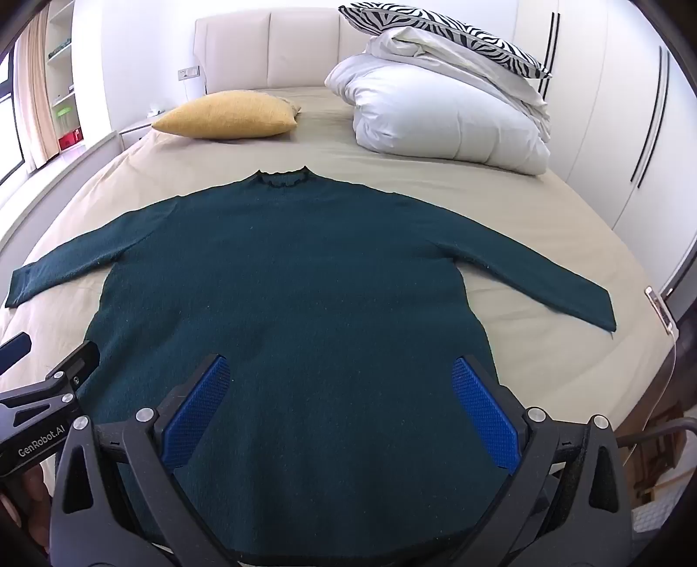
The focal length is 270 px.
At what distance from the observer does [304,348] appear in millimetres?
240

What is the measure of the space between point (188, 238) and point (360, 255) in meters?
0.24

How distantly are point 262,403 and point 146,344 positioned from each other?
140 millimetres

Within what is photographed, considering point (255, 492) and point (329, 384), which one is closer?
point (255, 492)

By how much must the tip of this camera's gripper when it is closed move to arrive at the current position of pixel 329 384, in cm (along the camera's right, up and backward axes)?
(-1.2, -5.0, -8.9)

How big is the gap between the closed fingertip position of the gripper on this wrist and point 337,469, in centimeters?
11.0

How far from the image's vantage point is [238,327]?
24.7 centimetres

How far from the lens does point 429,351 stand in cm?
24.7

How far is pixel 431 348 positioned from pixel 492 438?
18.3 centimetres

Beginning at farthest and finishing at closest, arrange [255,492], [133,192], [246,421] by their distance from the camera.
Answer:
[133,192] → [246,421] → [255,492]

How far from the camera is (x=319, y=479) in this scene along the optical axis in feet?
0.52

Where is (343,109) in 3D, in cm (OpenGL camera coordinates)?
(0.4, 77.5, -102.1)

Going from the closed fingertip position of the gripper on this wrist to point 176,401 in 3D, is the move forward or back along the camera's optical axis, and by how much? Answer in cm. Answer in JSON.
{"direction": "back", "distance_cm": 5.8}

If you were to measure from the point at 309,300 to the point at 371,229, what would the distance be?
0.15 meters

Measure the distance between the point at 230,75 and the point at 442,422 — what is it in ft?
7.59

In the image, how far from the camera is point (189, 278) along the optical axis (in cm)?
28.2

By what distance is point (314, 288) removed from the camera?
0.29 meters

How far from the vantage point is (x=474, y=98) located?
0.51 m

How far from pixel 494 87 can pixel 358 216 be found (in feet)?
2.01

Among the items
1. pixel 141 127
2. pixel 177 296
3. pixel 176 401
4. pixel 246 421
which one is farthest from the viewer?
pixel 141 127

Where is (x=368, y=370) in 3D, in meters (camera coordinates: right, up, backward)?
(0.024, -0.078, -0.230)

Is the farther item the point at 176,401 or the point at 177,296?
the point at 177,296

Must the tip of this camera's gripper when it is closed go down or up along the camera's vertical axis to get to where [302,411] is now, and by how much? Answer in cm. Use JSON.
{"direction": "down", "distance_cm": 6.7}

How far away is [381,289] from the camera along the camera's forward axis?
0.30m

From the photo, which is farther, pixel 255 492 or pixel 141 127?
pixel 141 127

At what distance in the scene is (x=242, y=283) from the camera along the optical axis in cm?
28.6

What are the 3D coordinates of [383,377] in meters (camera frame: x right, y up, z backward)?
(0.037, -0.083, -0.226)
